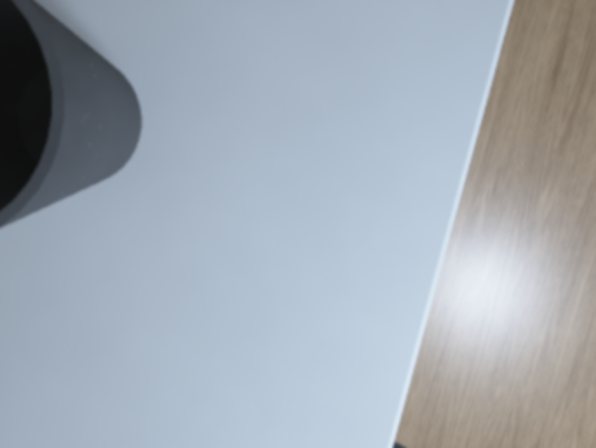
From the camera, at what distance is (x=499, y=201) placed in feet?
3.019

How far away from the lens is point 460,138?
10.62 inches

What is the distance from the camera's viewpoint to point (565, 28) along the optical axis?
0.895m

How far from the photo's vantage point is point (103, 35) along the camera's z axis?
0.273 metres

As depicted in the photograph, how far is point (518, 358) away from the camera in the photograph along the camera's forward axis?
3.081ft

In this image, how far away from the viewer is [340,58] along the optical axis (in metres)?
0.269
